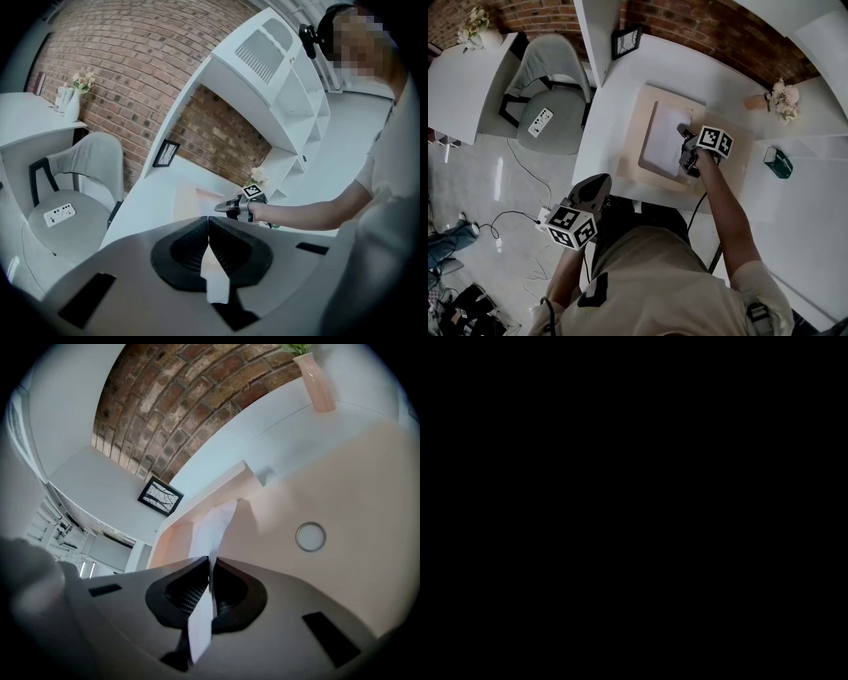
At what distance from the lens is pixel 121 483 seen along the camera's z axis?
1.033 ft

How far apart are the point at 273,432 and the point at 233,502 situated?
0.22 metres

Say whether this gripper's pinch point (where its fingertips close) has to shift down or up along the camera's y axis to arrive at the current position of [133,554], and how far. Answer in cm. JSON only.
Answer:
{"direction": "down", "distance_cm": 58.5}

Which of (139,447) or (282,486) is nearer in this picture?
(282,486)

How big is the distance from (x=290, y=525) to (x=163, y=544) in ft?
0.66

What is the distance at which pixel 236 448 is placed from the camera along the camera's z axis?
26.0 centimetres

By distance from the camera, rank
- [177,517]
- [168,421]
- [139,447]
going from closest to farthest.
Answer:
[177,517] → [168,421] → [139,447]

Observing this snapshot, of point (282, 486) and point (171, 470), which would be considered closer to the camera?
point (282, 486)

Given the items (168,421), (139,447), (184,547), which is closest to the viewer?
(184,547)

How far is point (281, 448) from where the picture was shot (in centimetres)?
14.6

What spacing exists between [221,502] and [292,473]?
11.5cm

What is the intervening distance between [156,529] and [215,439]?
0.38 m

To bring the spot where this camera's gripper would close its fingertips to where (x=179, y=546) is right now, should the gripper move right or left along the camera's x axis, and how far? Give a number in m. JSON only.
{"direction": "left", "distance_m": 0.055}

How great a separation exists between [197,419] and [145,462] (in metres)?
0.30

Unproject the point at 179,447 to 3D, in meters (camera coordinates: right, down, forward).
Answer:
(-0.121, -0.244, 0.349)

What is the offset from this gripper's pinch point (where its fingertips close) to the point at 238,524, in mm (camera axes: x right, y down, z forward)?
(50, -29, 35)

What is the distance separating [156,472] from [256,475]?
1.506ft

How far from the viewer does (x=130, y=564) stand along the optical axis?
965 millimetres

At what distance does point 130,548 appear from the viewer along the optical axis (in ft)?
5.56

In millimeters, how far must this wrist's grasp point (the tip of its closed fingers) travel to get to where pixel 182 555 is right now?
97

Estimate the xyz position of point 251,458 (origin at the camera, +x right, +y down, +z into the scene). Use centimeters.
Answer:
(9.3, -11.3, 20.0)

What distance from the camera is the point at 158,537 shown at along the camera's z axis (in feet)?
0.61

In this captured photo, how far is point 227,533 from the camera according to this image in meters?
0.15

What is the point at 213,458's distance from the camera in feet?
0.97

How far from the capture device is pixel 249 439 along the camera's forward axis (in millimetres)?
235

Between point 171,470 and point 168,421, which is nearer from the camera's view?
point 168,421

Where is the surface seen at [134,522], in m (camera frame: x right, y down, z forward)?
(-0.272, 0.051, 0.304)
